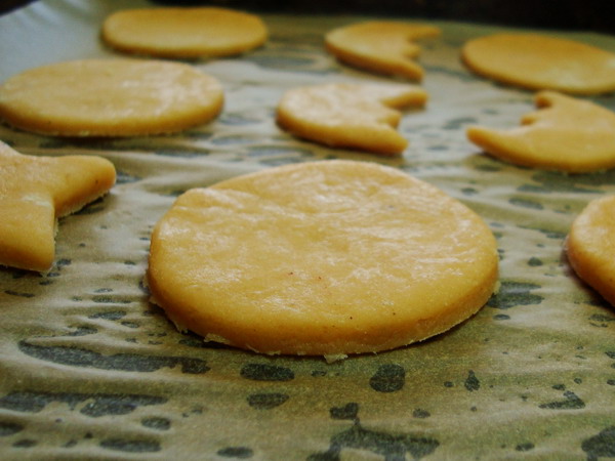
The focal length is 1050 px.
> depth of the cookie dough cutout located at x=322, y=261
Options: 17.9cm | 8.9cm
17.9cm
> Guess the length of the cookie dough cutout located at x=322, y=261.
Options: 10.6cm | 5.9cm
5.9cm
